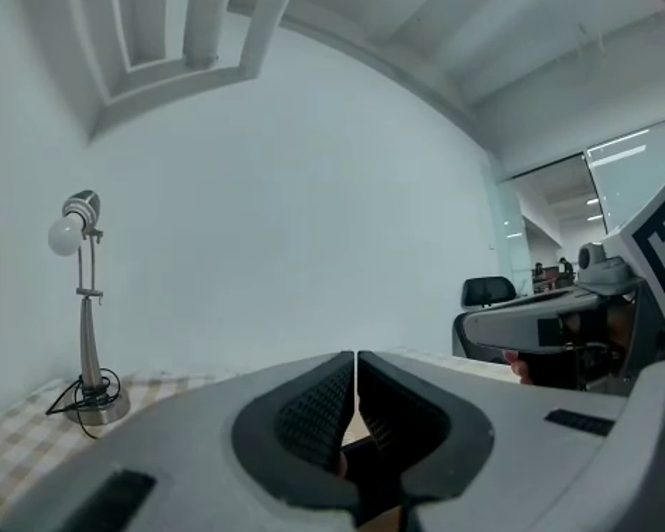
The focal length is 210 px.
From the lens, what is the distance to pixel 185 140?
0.565 meters

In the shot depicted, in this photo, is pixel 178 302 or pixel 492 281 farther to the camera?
pixel 492 281

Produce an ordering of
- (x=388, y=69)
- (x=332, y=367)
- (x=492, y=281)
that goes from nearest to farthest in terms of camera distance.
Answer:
(x=332, y=367) < (x=492, y=281) < (x=388, y=69)

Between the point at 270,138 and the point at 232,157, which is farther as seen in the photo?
the point at 270,138

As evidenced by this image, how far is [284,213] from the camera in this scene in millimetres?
706

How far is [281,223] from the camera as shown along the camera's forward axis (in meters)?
0.698

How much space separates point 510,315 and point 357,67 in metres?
1.526

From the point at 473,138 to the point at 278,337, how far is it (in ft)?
7.786

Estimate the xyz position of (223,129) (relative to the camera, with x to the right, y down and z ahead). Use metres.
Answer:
(-0.394, -0.473, 0.625)

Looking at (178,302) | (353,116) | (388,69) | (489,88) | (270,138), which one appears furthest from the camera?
(489,88)

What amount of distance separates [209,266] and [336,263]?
421 millimetres

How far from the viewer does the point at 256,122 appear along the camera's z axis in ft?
2.238

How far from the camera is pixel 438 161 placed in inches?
47.55

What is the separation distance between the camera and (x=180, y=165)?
1.828ft

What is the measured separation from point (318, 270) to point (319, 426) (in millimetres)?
671

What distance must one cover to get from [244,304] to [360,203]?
1.923ft

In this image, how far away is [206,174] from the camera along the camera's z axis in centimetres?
59.6

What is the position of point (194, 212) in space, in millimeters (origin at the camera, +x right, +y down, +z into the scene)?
(-419, -154, 574)

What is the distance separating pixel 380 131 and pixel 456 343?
4.086 ft

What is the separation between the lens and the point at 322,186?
785 mm

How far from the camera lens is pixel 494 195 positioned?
1.629 m

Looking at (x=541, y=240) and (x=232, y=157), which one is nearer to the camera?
(x=232, y=157)

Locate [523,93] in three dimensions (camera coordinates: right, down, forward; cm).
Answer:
(222.5, -201.5, 145.0)
